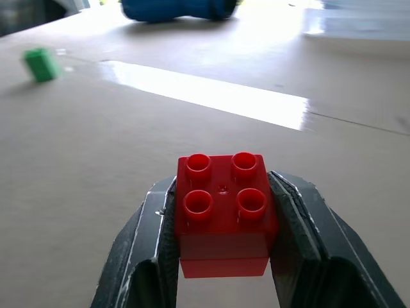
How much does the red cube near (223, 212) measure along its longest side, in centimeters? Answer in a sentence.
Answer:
Taking its longest dimension, the red cube near (223, 212) measures about 4.2 cm.
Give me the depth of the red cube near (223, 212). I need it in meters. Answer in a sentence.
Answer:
The distance from the camera to the red cube near (223, 212) is 0.075 m.
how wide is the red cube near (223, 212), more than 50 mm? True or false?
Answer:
False.
